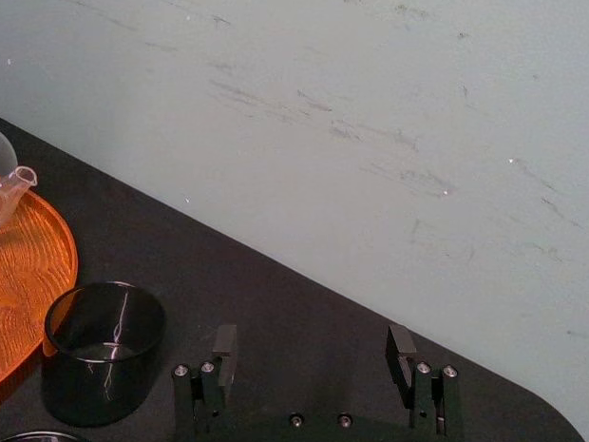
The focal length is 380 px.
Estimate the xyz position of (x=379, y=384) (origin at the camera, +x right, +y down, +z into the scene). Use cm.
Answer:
(7.7, 14.9, 33.6)

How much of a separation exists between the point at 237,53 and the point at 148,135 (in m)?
0.155

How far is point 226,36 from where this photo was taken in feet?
1.294

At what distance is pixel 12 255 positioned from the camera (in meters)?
0.317

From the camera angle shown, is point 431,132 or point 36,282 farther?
point 431,132

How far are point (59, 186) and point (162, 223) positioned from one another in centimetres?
12.6

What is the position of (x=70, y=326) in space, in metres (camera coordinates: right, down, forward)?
(-0.152, 0.072, 0.254)

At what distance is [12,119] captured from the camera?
20.66 inches

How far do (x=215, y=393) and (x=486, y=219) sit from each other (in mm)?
327

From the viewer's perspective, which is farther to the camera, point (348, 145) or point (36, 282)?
point (348, 145)

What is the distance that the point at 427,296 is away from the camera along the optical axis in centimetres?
41.8

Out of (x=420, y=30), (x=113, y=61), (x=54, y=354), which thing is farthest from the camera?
(x=113, y=61)

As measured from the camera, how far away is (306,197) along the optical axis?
0.426 metres

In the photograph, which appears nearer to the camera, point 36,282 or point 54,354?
point 54,354

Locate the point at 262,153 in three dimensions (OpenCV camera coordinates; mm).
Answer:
(-36, -76, 425)

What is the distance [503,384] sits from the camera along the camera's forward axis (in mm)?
398

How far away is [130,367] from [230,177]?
268 mm

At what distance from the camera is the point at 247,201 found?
1.477ft

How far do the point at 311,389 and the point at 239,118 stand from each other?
0.943ft

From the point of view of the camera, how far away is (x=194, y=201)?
47.4 cm

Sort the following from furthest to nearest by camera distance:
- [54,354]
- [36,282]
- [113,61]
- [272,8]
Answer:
[113,61] > [272,8] > [36,282] > [54,354]

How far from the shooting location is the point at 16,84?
0.503 m

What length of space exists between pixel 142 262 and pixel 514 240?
0.372 meters
